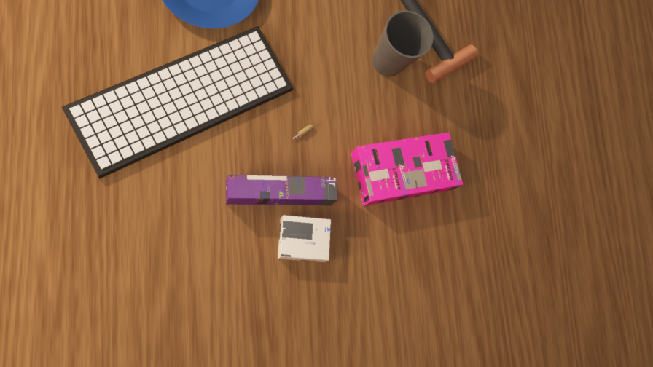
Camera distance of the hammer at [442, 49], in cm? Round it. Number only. 115
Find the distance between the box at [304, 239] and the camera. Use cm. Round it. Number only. 100
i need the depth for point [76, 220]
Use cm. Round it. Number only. 95
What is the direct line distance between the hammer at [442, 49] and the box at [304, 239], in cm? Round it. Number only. 45
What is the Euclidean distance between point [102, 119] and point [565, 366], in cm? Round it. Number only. 90
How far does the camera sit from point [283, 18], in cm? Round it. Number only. 112
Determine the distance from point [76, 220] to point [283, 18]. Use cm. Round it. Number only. 50
